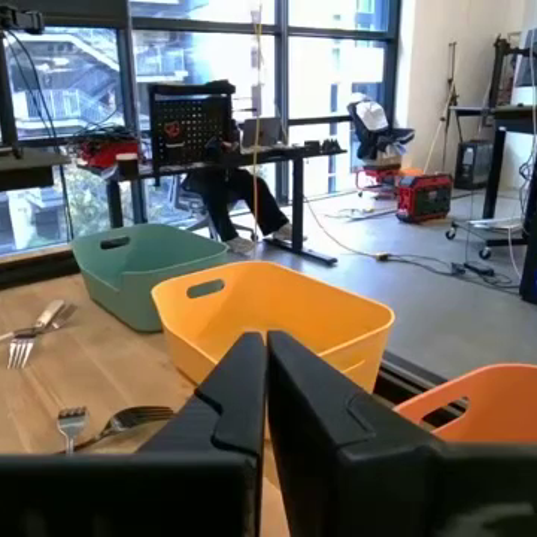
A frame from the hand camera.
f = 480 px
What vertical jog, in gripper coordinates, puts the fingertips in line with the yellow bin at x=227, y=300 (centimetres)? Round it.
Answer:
Down 16 cm.
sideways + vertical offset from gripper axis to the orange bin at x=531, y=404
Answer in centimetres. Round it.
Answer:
Right 19 cm, down 13 cm.
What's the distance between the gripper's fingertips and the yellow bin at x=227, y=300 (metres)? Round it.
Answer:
0.41 m.
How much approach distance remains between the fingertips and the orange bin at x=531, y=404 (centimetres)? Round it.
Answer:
16 cm.
